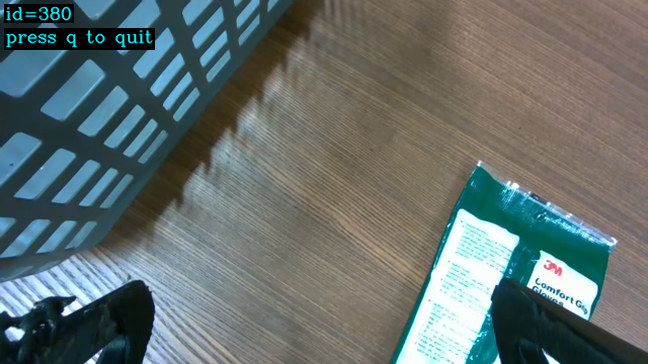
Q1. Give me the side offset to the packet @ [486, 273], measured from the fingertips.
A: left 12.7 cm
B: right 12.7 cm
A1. B

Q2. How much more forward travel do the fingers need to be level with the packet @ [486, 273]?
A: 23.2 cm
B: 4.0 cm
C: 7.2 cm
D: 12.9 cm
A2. D

